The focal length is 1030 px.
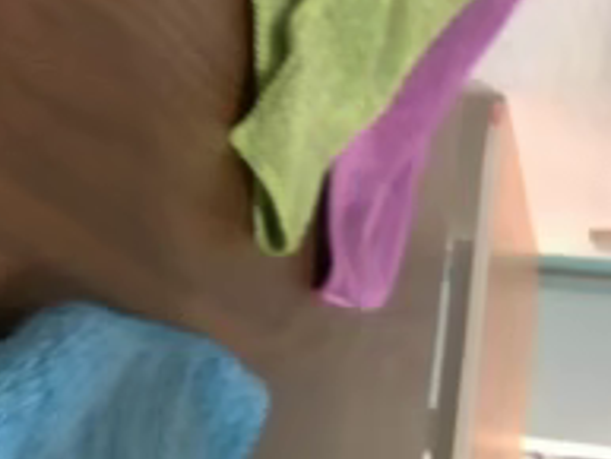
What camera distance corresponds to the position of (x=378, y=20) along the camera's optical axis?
0.428 m

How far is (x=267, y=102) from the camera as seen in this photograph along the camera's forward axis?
346 millimetres

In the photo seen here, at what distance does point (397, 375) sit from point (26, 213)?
1.799ft

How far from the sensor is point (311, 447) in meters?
0.486

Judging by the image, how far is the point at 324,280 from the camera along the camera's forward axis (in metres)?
0.475

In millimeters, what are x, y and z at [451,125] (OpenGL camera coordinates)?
(120, 87, -909)

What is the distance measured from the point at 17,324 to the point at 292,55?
18.0 cm

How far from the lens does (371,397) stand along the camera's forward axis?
0.641 m

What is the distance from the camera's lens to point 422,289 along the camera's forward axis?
822 mm

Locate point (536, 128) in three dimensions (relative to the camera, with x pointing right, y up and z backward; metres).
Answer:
(0.323, 0.141, -1.545)

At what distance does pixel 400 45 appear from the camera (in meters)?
0.452

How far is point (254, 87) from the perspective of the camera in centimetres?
35.7

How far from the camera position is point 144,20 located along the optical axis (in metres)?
0.263

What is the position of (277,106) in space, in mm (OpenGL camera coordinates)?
(-11, 41, -349)

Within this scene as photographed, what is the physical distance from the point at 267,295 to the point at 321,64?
88 mm
